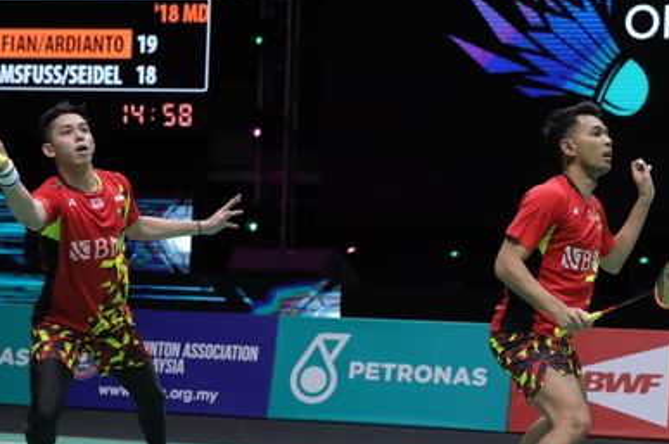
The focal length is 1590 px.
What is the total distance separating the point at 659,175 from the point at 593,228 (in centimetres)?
749

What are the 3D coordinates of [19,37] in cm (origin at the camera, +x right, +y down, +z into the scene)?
(-272, -160, 1373)

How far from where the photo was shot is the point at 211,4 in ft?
44.1

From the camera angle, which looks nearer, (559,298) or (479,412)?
(559,298)

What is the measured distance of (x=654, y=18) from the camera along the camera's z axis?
44.8 ft

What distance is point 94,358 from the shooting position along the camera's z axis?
23.4 feet

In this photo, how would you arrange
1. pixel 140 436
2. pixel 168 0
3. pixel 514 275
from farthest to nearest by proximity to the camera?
pixel 168 0 → pixel 140 436 → pixel 514 275

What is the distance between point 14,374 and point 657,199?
5.57m

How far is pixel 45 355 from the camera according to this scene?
6769mm

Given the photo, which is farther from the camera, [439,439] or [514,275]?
[439,439]

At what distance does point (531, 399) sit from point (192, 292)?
8.32 meters

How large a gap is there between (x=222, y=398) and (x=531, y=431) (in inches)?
217

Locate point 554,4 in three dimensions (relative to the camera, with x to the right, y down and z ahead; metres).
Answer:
(1.92, -1.90, 13.85)

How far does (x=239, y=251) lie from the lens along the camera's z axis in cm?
1488

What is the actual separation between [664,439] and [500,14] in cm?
452

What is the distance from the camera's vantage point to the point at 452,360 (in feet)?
37.8

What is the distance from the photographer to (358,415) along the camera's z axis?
11.6 metres

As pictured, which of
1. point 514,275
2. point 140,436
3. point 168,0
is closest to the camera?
point 514,275

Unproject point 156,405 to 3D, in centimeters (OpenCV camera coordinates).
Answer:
(-81, 83, 722)

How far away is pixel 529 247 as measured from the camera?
239 inches

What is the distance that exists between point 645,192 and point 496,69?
763cm

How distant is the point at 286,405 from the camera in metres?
11.8
